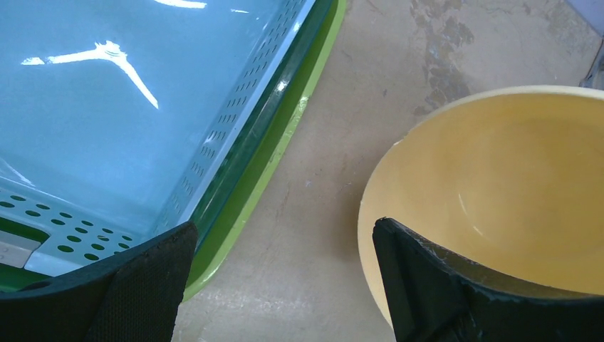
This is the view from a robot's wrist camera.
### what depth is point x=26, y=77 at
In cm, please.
24 cm

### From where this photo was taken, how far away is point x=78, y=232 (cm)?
22 cm

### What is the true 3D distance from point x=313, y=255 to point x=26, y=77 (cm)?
31 cm

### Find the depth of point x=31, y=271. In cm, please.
17 cm

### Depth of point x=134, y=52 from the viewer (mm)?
274 mm

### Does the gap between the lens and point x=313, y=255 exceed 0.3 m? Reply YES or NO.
YES

